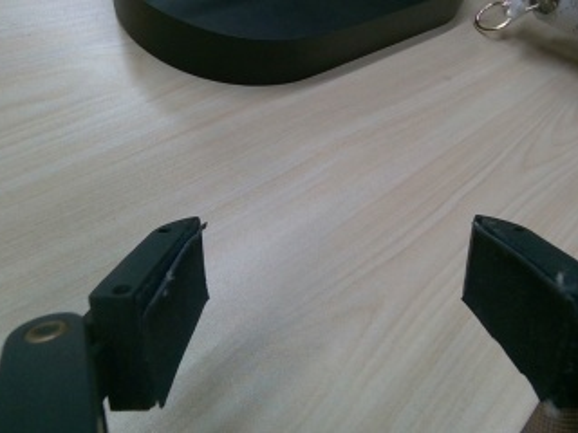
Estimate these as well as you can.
Input: Would pixel <136, 356> be farther from the viewpoint than pixel <201, 94>?
Output: No.
Input: How far from the camera would you say pixel <553, 327> is?
Output: 6.9 centimeters.
Input: how far apart pixel <522, 179> and pixel <293, 397>
Output: 18.3 centimeters.
Input: Depth of pixel <351, 87> minus depth of pixel <183, 237>?
Output: 15.0 centimeters.
Input: Work out how far pixel <522, 179> is from the camera's viewpoint.
Output: 22.6 centimeters.
Input: What's the camera depth reading for pixel <293, 397>?
Output: 13.9 centimeters.
Input: Between pixel <183, 237> and pixel <136, 356>, what's the distance?
Output: 2.9 centimeters.
